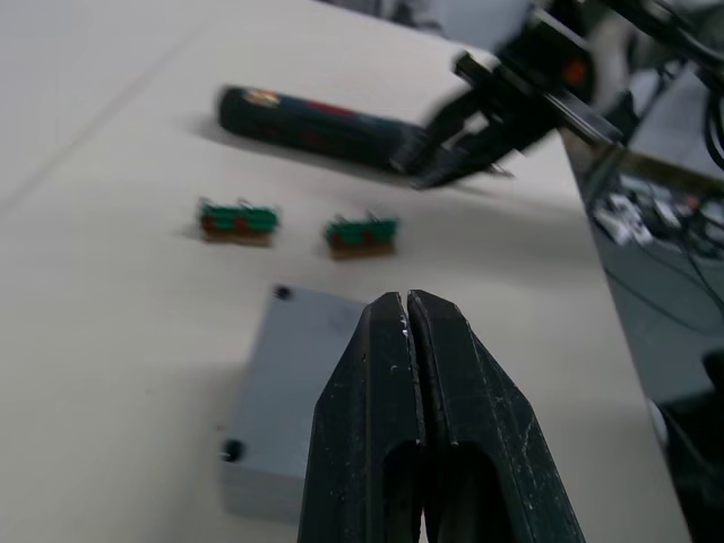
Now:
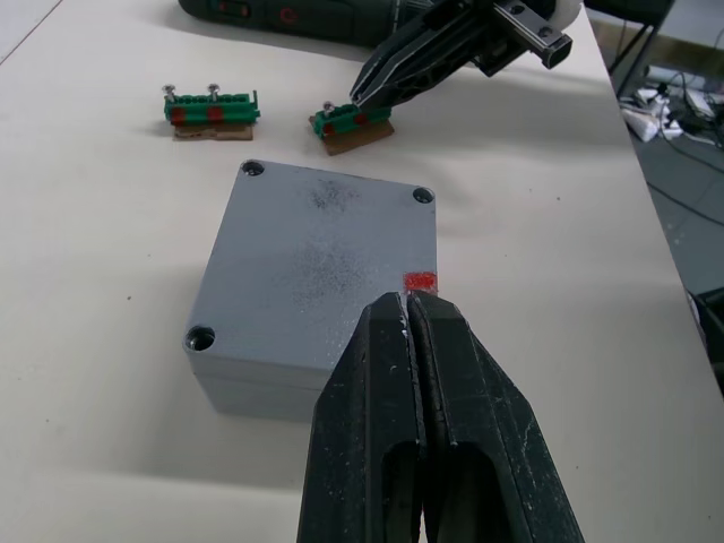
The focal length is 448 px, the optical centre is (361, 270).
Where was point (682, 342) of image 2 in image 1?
[646, 462]
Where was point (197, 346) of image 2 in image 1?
[231, 458]
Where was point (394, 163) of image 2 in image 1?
[396, 279]
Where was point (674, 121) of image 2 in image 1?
[644, 227]
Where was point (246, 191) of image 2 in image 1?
[278, 315]
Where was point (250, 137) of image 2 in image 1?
[268, 244]
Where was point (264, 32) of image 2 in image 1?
[287, 148]
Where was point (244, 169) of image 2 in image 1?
[277, 294]
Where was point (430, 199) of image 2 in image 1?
hidden
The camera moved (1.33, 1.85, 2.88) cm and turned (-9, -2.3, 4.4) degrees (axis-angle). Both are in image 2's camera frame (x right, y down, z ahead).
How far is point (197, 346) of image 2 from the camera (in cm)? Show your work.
Match in image 1: (231, 458)
Lens distortion: small
Corrected for the turn = (231, 458) rotated by (9, 2.3, -4.4) degrees = (268, 386)
Disparity in x = 268 − 197 = 71 px
Pixels from centre = 268 − 361 = -93 px
Depth = (focal length × move right − pixels from centre × move ahead) ÷ disparity = (448 × 1.33 − (-93) × 2.88) ÷ 71 = (595.84 − (-267.84)) ÷ 71 = 863.68 ÷ 71 = 12.2 cm
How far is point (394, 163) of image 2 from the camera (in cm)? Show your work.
Match in image 1: (396, 279)
Lens distortion: small
Corrected for the turn = (396, 279) rotated by (9, 2.3, -4.4) degrees = (412, 205)
Disparity in y = 205 − 163 = 42 px
Pixels from centre = 205 − 270 = -65 px
Depth = (focal length × move down − pixels from centre × move ahead) ÷ disparity = (448 × 1.85 − (-65) × 2.88) ÷ 42 = (828.8 − (-187.2)) ÷ 42 = 1016 ÷ 42 = 24.2 cm
